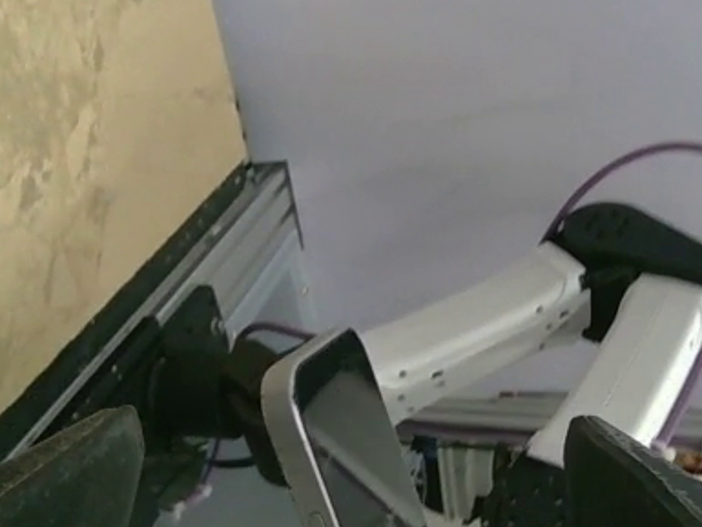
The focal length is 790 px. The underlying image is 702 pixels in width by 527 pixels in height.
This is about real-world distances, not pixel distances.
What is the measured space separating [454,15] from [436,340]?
1.019 feet

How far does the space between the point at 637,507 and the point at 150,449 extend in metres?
0.495

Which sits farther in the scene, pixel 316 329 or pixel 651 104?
pixel 316 329

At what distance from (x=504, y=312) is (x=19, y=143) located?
1.029 feet

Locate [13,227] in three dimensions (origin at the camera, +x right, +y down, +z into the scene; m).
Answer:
(-0.189, -0.020, 0.451)

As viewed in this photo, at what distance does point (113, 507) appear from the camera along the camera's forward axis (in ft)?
0.439

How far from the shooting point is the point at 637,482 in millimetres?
104

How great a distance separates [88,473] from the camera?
0.123 meters

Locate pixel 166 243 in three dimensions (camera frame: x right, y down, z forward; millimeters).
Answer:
(-139, -15, 606)

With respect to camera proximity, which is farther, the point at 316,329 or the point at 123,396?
the point at 316,329

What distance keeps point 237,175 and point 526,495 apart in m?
0.435

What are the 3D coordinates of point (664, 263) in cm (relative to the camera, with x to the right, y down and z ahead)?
(20.6, 0.0, 50.4)

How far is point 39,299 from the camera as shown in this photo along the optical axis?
47.2 cm

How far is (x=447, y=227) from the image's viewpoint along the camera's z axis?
784 millimetres

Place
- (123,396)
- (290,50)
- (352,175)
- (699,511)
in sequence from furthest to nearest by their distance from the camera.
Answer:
1. (352,175)
2. (290,50)
3. (123,396)
4. (699,511)

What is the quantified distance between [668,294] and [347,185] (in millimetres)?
375

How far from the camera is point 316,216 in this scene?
2.688 feet

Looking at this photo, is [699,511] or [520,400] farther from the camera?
[520,400]

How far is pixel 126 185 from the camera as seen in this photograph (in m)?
0.556

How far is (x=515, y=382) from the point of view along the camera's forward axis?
82.1 centimetres

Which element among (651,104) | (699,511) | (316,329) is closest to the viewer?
(699,511)

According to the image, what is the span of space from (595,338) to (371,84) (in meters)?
0.323

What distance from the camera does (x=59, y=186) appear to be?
48.9 centimetres
